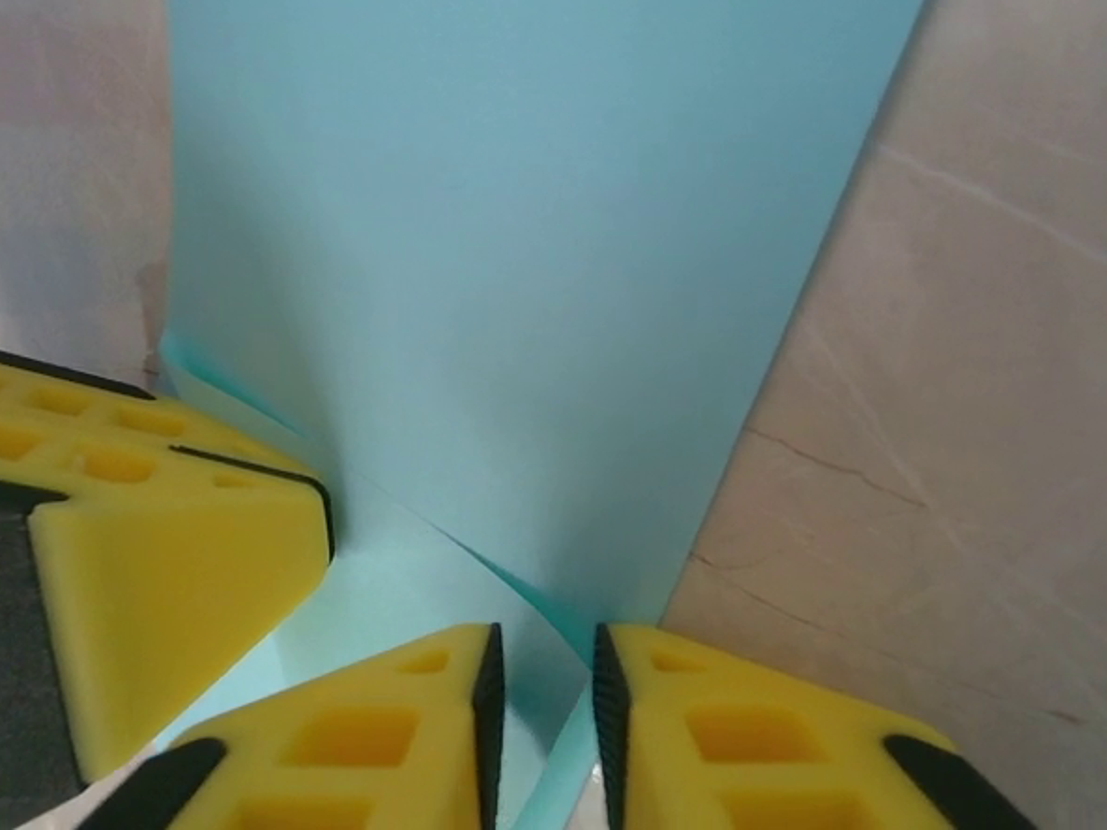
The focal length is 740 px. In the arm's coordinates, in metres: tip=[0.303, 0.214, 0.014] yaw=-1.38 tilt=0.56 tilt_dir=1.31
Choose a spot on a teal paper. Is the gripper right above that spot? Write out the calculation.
Teal paper: at (507, 186)
Going straight down, the gripper lands at: (567, 642)
Error right in the image ≈ -0.006 m
Error up in the image ≈ 0.058 m
Image right, in the arm's axes = (cos(yaw), sin(yaw)) = (cos(-1.38), sin(-1.38)) = (0.190, -0.982)
Image up, in the arm's axes = (-sin(yaw), cos(yaw)) = (0.982, 0.190)
Move = error right × image right + error up × image up = -0.006 × (0.190, -0.982) + 0.058 × (0.982, 0.190) = (0.056, 0.017) m
Goal = tip + move = (0.303, 0.214) + (0.056, 0.017) = (0.359, 0.231) m
Distance to move = √(0.056² + 0.017²) = 0.059 m
Lined up (within 0.02 m)? 0.059 ≥ 0.02, so no
